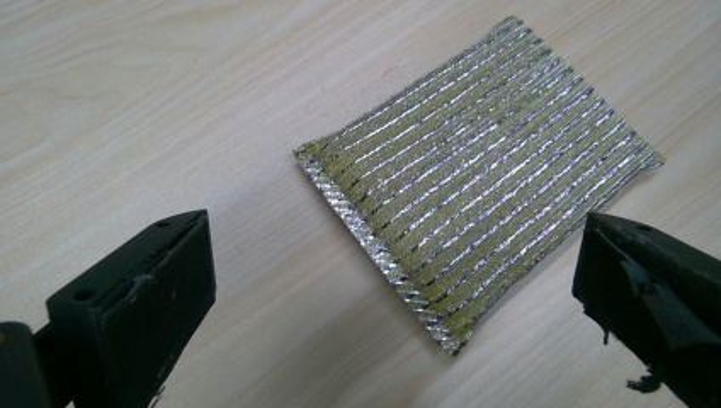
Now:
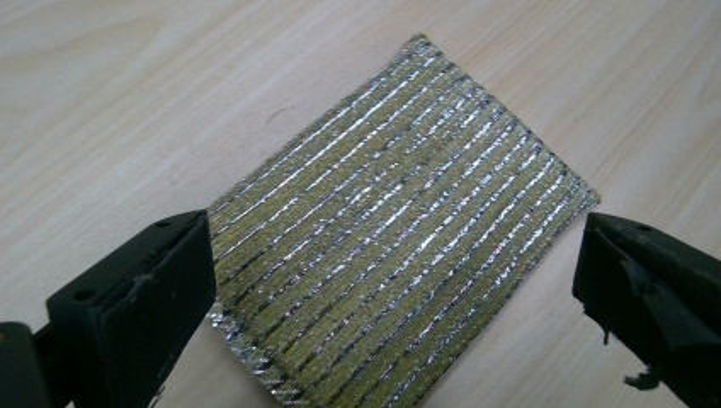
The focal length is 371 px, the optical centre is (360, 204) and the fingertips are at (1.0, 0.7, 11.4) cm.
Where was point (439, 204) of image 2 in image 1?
[526, 143]
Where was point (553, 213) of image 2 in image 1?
[622, 163]
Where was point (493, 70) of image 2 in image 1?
[571, 52]
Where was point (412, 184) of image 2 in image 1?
[506, 124]
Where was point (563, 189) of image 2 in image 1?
[632, 145]
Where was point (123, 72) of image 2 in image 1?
[274, 28]
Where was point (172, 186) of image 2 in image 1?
[308, 115]
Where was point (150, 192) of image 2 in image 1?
[291, 118]
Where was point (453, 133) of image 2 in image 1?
[540, 91]
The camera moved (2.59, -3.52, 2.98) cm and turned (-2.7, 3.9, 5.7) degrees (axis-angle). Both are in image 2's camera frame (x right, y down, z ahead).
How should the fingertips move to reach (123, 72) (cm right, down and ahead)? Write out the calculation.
Match in image 1: (274, 28)
Lens distortion: small
Without the rotation = (274, 28) rotated by (2.7, -3.9, -5.7) degrees = (226, 13)
Disparity in x = 226 − 123 = 103 px
Pixels from centre = 226 − 360 = -134 px
Depth = (focal length × move right − pixels from centre × move ahead) / disparity = (371 × 2.59 − (-134) × 2.98) / 103 = (960.89 − (-399.32)) / 103 = 1360.21 / 103 = 13.2 cm
Right of the camera ≈ -8.6 cm
Down from the camera ≈ -4.8 cm
Offset = (right, down, depth) − fingertips = (-8.6, -4.8, 13.2) − (1.0, 0.7, 11.4) = (-9.6, -5.5, 1.8) cm
If I closed now, would that point be between the fingertips? no
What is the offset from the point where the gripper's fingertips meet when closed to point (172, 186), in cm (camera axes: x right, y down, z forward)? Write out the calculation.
Match in image 1: (308, 115)
Lens distortion: small
Without the rotation = (308, 115) rotated by (2.7, -3.9, -5.7) degrees = (271, 102)
Disparity in x = 271 − 172 = 99 px
Pixels from centre = 271 − 360 = -89 px
Depth = (focal length × move right − pixels from centre × move ahead) / disparity = (371 × 2.59 − (-89) × 2.98) / 99 = (960.89 − (-265.22)) / 99 = 1226.11 / 99 = 12.4 cm
Right of the camera = (x − centre x) × depth / focal length = (172 − 360) × 12.4 / 371 = -6.3 cm
Down from the camera = (y − centre y) × depth / focal length = (186 − 204) × 12.4 / 371 = -0.6 cm
Offset = (right, down, depth) − fingertips = (-6.3, -0.6, 12.4) − (1.0, 0.7, 11.4) = (-7.3, -1.3, 1.0) cm
If I closed now, would that point be between the fingertips? no
